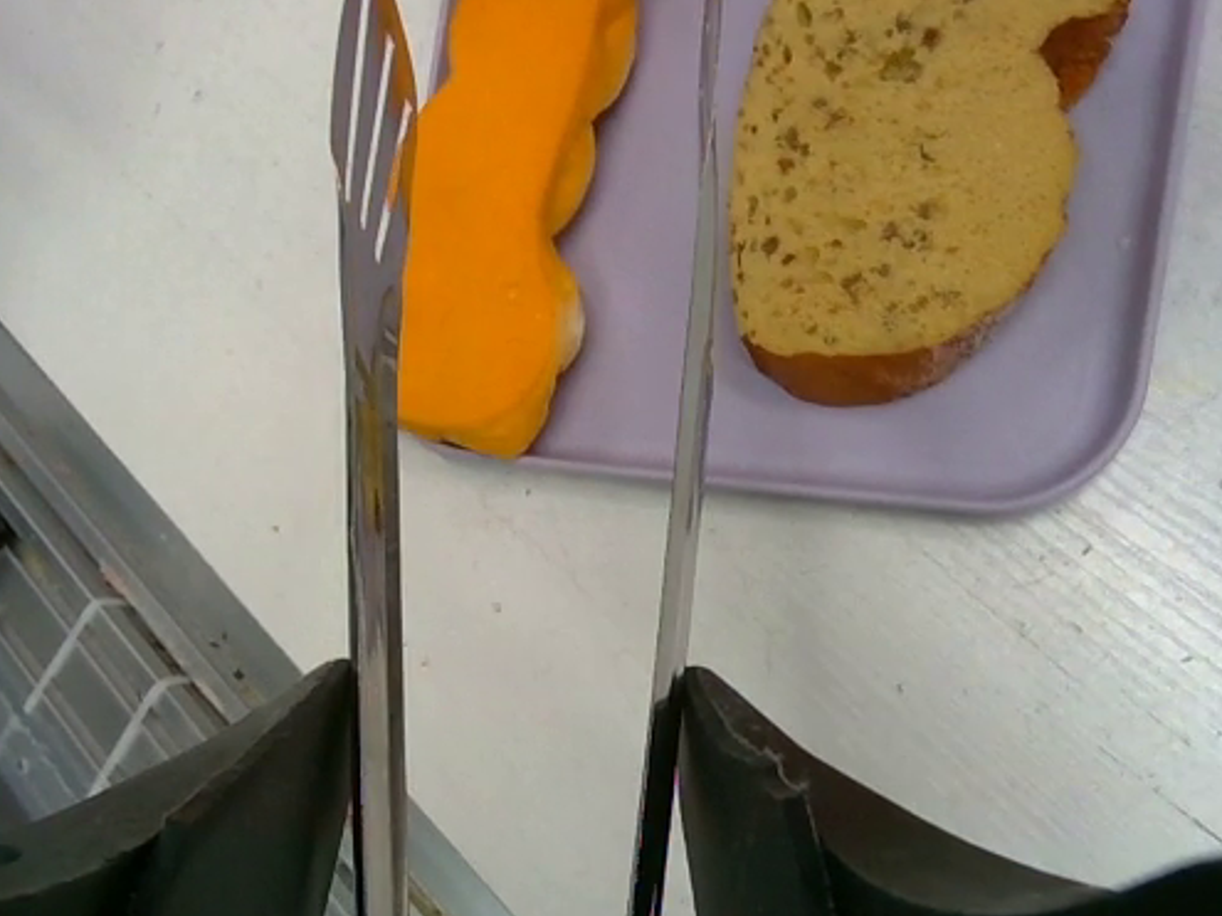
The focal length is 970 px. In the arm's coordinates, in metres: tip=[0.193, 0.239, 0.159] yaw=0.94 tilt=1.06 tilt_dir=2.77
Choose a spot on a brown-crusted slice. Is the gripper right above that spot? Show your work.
Brown-crusted slice: at (914, 186)
Spot straight below the gripper: (744, 692)
Error right in the image ≈ 0.054 m
Error up in the image ≈ 0.128 m
Image right, in the arm's axes = (cos(yaw), sin(yaw)) = (cos(0.94), sin(0.94)) = (0.590, 0.808)
Image up, in the arm's axes = (-sin(yaw), cos(yaw)) = (-0.808, 0.590)
Move = error right × image right + error up × image up = 0.054 × (0.590, 0.808) + 0.128 × (-0.808, 0.590) = (-0.072, 0.119) m
Goal = tip + move = (0.193, 0.239) + (-0.072, 0.119) = (0.121, 0.358) m
Length of the move = √((-0.072)² + 0.119²) = 0.139 m
Lined up (within 0.02 m)? 0.139 ≥ 0.02, so no
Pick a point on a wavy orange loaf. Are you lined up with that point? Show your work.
Wavy orange loaf: at (507, 198)
Spot straight below the gripper: (744, 692)
Error right in the image ≈ -0.058 m
Error up in the image ≈ 0.144 m
Image right, in the arm's axes = (cos(yaw), sin(yaw)) = (cos(0.94), sin(0.94)) = (0.590, 0.808)
Image up, in the arm's axes = (-sin(yaw), cos(yaw)) = (-0.808, 0.590)
Move = error right × image right + error up × image up = -0.058 × (0.590, 0.808) + 0.144 × (-0.808, 0.590) = (-0.151, 0.038) m
Goal = tip + move = (0.193, 0.239) + (-0.151, 0.038) = (0.042, 0.277) m
Length of the move = √((-0.151)² + 0.038²) = 0.156 m
Lined up (within 0.02 m)? 0.156 ≥ 0.02, so no
